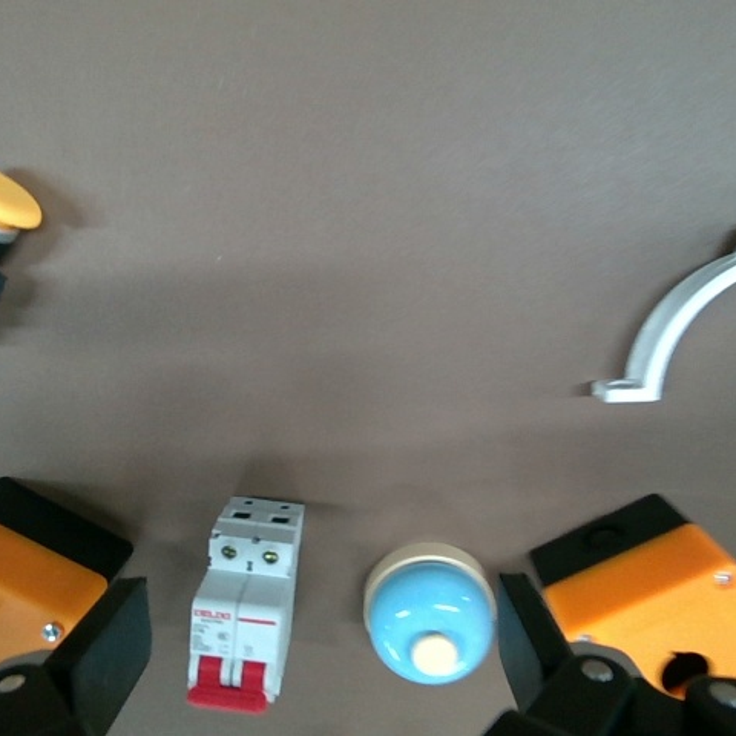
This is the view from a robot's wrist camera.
Looking at the image, does the blue dome button @ (430, 611) sit to the right of the end effector? Reply YES or NO. If something is missing from the image, reply "skip".
YES
Where in the image can you see the circuit breaker? If something is missing from the image, reply "skip".
(244, 621)
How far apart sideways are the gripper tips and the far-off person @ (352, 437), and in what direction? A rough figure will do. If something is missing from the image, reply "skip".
skip
